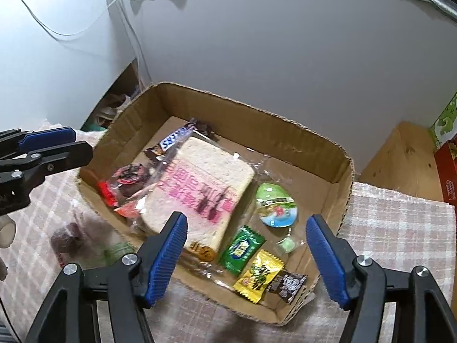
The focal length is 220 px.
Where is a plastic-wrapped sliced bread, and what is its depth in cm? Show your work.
Pixel: (203, 183)
Edge pixels: (161, 177), (231, 214)
Size in pixels = √((231 - 161)² + (214 - 177)²) = 79 px
Real size ≈ 7.3 cm
Distance from the camera = focal length × real size / size in pixels = 220 × 7.3 / 79 = 20.3 cm
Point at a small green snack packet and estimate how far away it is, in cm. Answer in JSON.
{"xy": [246, 242], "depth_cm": 20.0}
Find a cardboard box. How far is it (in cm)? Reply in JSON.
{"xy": [318, 169], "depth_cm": 23.0}
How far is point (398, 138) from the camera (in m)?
0.609
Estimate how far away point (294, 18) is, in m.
0.443
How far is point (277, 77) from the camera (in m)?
0.616
